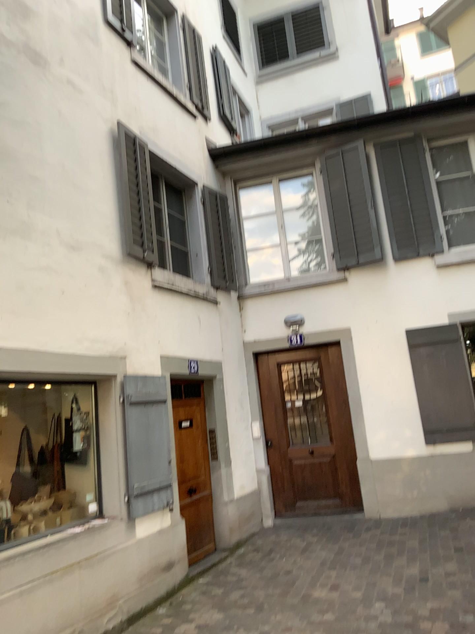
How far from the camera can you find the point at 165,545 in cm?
485

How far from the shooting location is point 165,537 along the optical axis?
486 cm

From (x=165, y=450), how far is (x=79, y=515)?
96 centimetres

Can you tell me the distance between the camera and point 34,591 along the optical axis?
3455 mm

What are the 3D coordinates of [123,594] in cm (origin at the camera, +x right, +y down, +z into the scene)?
(-92, 224, 425)

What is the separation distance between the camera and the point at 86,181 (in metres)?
4.75

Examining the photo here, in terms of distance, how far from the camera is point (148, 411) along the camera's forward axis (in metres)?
4.81

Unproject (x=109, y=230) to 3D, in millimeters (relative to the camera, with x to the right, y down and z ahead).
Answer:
(-1207, -790, 4922)

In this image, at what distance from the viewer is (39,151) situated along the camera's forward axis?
4.25m

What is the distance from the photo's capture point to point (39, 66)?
4371 millimetres

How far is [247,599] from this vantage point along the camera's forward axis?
4309 millimetres

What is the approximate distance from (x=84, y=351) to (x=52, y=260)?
2.53ft

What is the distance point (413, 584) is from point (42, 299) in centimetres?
360

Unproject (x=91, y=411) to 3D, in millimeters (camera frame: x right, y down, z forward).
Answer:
(-1292, 842, 4645)

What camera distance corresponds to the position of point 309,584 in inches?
175
